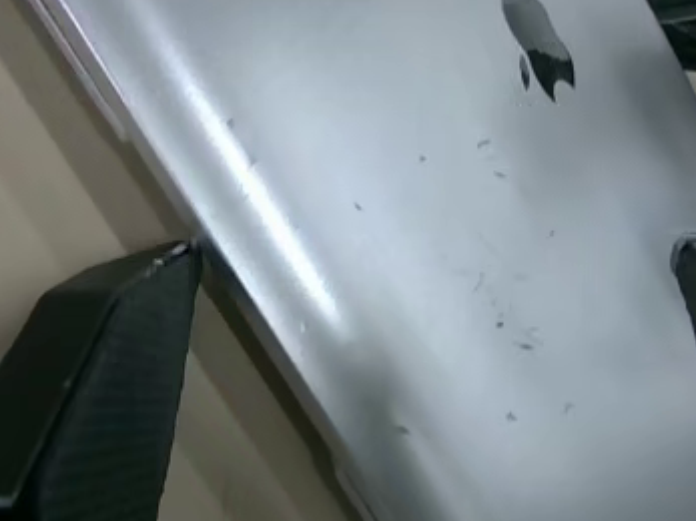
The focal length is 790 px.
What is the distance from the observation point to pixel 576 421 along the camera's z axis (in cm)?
13.5

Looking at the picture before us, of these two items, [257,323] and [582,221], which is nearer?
[257,323]

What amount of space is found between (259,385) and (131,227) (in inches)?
1.08

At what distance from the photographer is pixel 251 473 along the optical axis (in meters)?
0.108

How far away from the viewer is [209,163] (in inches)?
4.00

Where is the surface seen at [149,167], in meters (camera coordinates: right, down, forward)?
(-0.026, -0.012, 0.102)

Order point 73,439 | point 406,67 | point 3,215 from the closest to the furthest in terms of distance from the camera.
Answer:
point 73,439 < point 3,215 < point 406,67

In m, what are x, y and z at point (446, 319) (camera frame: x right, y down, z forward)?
(0.015, 0.009, 0.120)

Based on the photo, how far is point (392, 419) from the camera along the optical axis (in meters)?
0.111

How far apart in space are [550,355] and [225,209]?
0.064m

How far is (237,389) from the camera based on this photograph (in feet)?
0.355

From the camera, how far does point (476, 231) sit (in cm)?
13.1

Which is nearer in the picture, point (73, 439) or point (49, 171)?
point (73, 439)

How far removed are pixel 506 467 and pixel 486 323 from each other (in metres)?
0.022

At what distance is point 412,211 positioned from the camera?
12.2 cm

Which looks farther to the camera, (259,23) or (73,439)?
(259,23)

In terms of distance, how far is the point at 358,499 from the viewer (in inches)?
4.36

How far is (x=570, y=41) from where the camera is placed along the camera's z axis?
0.599 feet

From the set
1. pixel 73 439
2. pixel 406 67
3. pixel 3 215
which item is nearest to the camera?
pixel 73 439

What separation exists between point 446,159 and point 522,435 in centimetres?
4.6

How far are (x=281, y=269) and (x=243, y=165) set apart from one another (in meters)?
0.014

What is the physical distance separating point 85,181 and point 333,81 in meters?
0.040

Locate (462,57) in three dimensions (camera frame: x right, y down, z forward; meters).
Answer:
(0.021, -0.038, 0.145)
